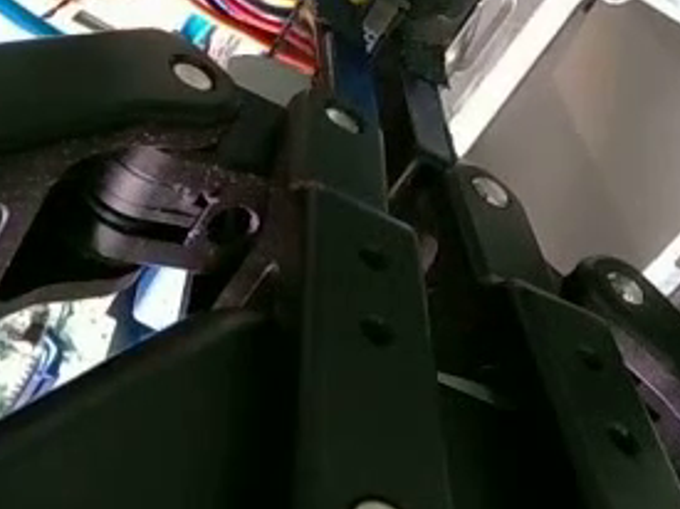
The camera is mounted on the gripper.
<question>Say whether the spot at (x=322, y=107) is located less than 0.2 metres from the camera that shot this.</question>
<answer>Yes</answer>
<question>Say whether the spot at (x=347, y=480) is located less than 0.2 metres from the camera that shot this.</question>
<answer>Yes</answer>
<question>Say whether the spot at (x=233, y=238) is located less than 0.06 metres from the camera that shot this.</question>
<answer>No</answer>
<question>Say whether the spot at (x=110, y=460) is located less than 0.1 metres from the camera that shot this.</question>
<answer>Yes</answer>
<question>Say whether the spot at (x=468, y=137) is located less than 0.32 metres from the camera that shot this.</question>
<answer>Yes</answer>
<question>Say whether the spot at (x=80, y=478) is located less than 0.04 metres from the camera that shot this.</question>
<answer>No</answer>
